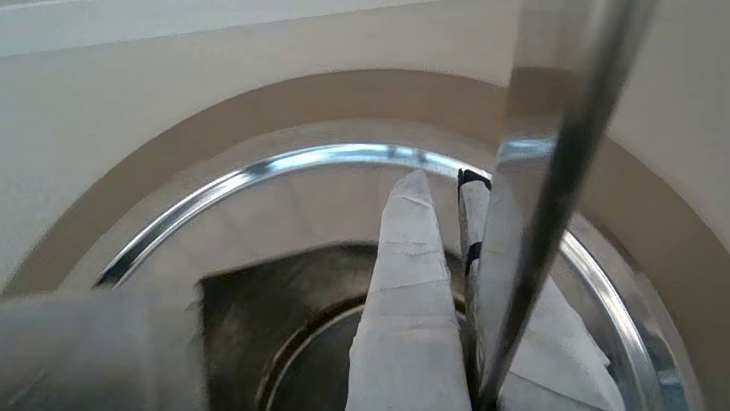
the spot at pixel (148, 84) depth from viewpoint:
26.5 cm
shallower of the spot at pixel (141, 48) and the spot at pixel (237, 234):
the spot at pixel (237, 234)
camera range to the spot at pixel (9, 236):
24.1 cm
